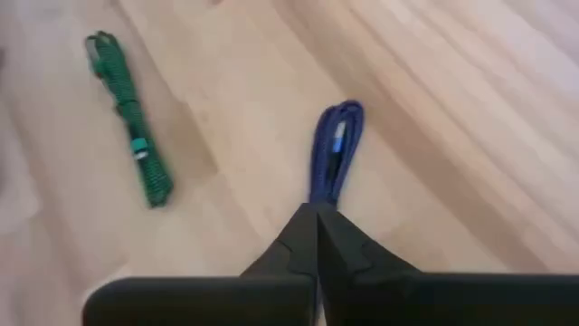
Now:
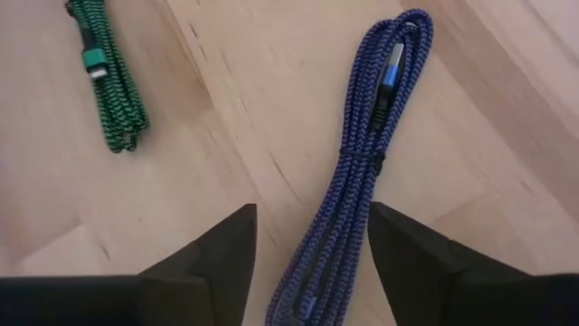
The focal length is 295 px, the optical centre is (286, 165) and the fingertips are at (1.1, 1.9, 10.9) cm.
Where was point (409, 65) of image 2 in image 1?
[350, 136]
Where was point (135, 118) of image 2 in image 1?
[166, 183]
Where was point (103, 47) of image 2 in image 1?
[144, 136]
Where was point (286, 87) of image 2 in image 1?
[268, 156]
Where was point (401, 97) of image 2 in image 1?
[345, 160]
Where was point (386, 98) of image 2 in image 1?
[336, 160]
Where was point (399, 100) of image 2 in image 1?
[344, 163]
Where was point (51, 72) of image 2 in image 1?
[102, 153]
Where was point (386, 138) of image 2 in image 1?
[338, 189]
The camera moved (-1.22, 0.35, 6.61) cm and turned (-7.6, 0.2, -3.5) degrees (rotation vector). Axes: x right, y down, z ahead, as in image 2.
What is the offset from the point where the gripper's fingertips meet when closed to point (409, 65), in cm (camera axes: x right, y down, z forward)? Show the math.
Same point in image 1: (350, 136)
Lens distortion: small
With the camera's turn undone = (350, 136) rotated by (7.6, -0.2, 3.5) degrees = (353, 100)
Disparity in x = 353 - 409 = -56 px
Pixels from centre = 353 - 286 = 67 px
Depth = (focal length × move right - pixels from centre × move ahead) / disparity = (295 × (-1.22) - 67 × 6.61) / (-56) = (-359.9 - 442.87) / (-56) = -802.77 / (-56) = 14.3 cm
Right of the camera = (x - centre x) × depth / focal length = (409 - 286) × 14.3 / 295 = 6.0 cm
Down from the camera = (y - centre y) × depth / focal length = (65 - 165) × 14.3 / 295 = -4.8 cm
From the fingertips = (right, down, depth) - fingertips = (6.0, -4.8, 14.3) - (1.1, 1.9, 10.9) = (4.9, -6.7, 3.4) cm
Would closing now pinch that exact spot? no
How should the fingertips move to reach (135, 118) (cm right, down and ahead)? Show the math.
Same point in image 1: (166, 183)
Lens distortion: small
With the camera's turn undone = (166, 183) rotated by (7.6, -0.2, 3.5) degrees = (165, 136)
Disparity in x = 165 - 135 = 30 px
Pixels from centre = 165 - 286 = -121 px
Depth = (focal length × move right - pixels from centre × move ahead) / disparity = (295 × (-1.22) - (-121) × 6.61) / 30 = (-359.9 - (-799.81)) / 30 = 439.91 / 30 = 14.7 cm
Right of the camera = (x - centre x) × depth / focal length = (135 - 286) × 14.7 / 295 = -7.5 cm
Down from the camera = (y - centre y) × depth / focal length = (118 - 165) × 14.7 / 295 = -2.3 cm
From the fingertips = (right, down, depth) - fingertips = (-7.5, -2.3, 14.7) - (1.1, 1.9, 10.9) = (-8.6, -4.2, 3.8) cm
Would closing now pinch that exact spot? no
